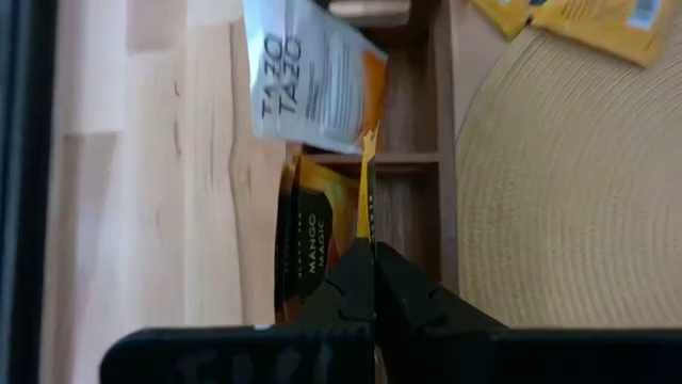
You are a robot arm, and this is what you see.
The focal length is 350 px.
Q: Is the orange-and-black sachet at (x=309, y=240) set back farther from the camera than the spot at (x=28, y=69)?
A: no
Q: Based on this photo, what's the distance between the spot at (x=45, y=61) and the orange-and-black sachet at (x=309, y=240)? I need it in mm. Number only.
A: 243
Q: Which one's further back, the spot at (x=45, y=61) or the spot at (x=562, y=265)?
A: spot at (x=45, y=61)
